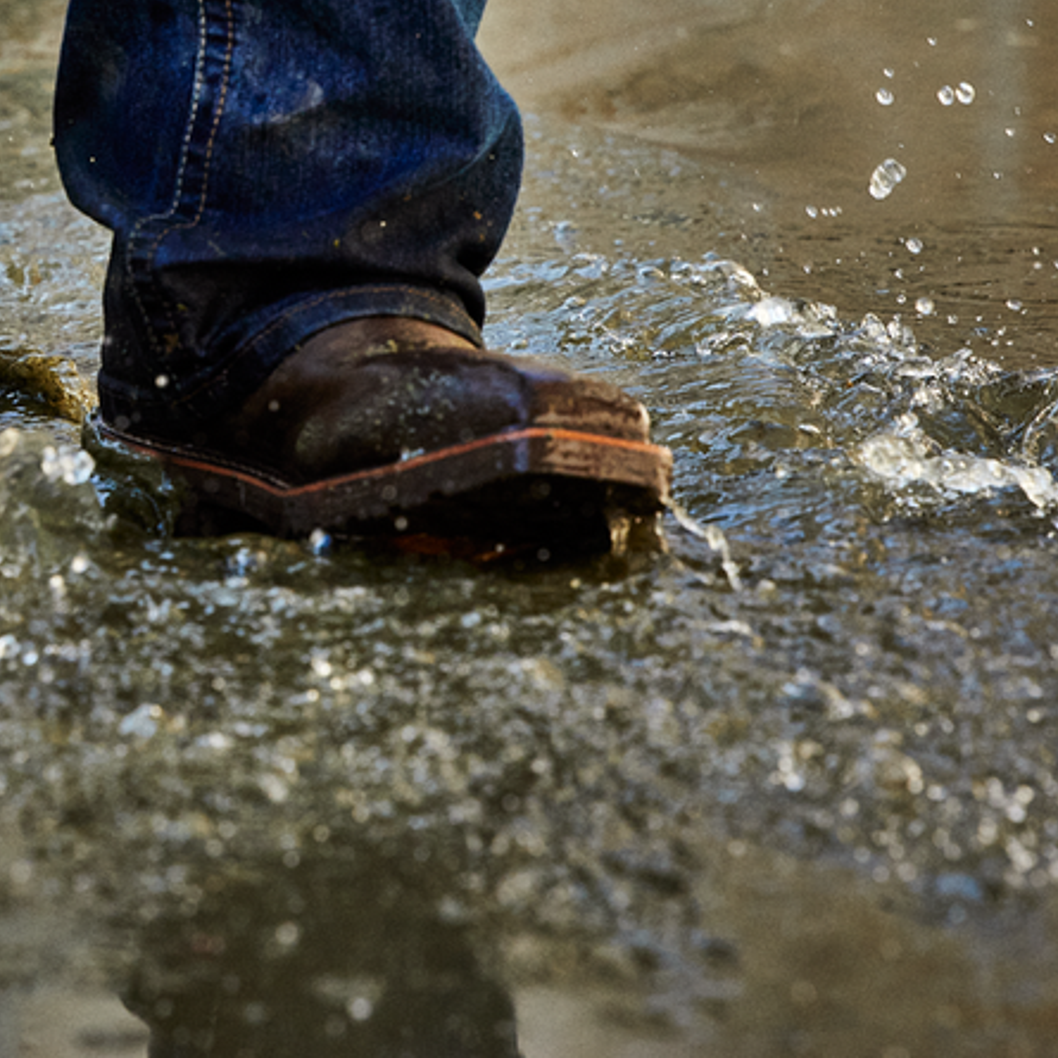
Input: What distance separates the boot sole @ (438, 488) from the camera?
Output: 55.7 inches
